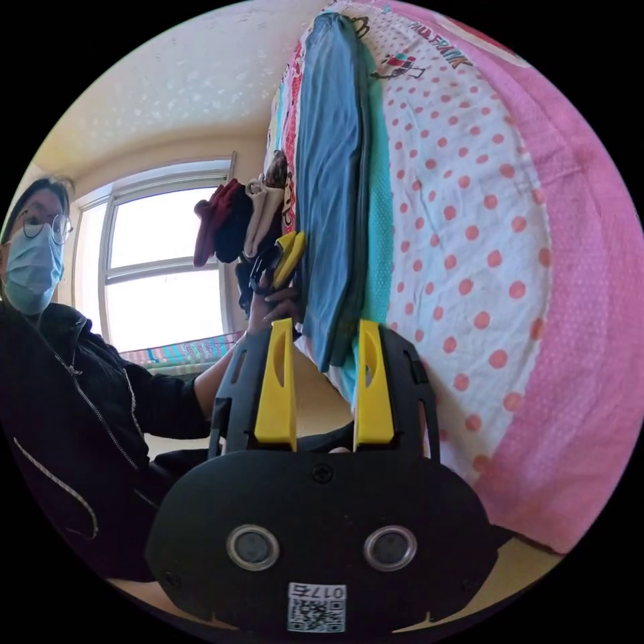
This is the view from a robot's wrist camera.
**depth from camera for the point at (397,280)
(A) 20.7 centimeters (B) 11.4 centimeters**
(B) 11.4 centimeters

**depth from camera for the point at (401,375)
(A) 8.1 centimeters (B) 16.8 centimeters**
(A) 8.1 centimeters

**depth from camera for the point at (465,227)
(A) 3.3 centimeters (B) 6.5 centimeters (C) 12.8 centimeters**
(B) 6.5 centimeters

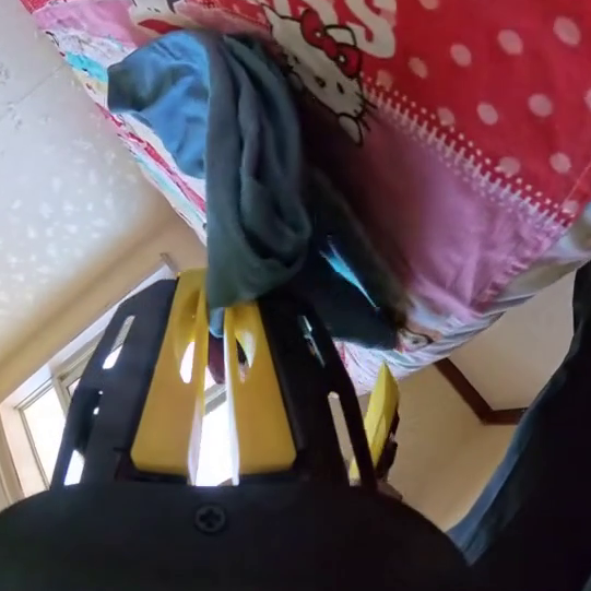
**depth from camera for the point at (73,102)
(A) 88.0 centimeters (B) 43.4 centimeters**
(A) 88.0 centimeters

**depth from camera for the point at (14,359)
(A) 153.8 centimeters (B) 79.9 centimeters**
(A) 153.8 centimeters

**depth from camera for the point at (376,51)
(A) 9.4 centimeters (B) 4.5 centimeters**
(A) 9.4 centimeters

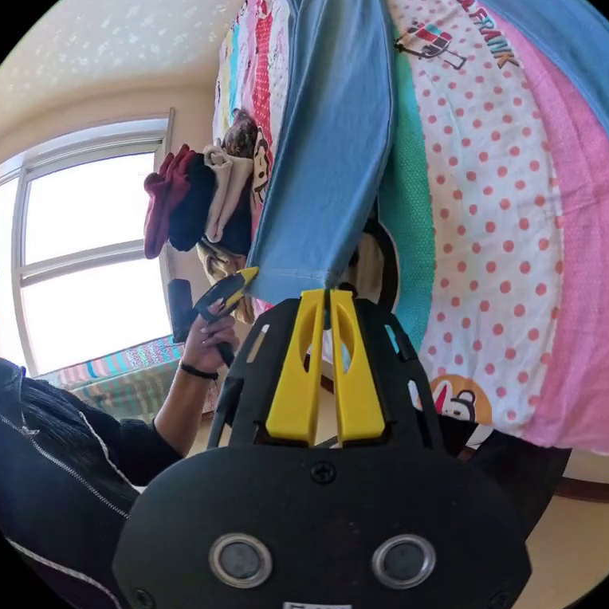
**depth from camera for the point at (481,279)
(A) 6.6 centimeters (B) 12.0 centimeters**
(B) 12.0 centimeters

**depth from camera for the point at (182,165)
(A) 12.8 centimeters (B) 42.7 centimeters (C) 78.1 centimeters (D) 23.3 centimeters**
(B) 42.7 centimeters

**depth from camera for the point at (363,293)
(A) 22.0 centimeters (B) 11.4 centimeters**
(A) 22.0 centimeters

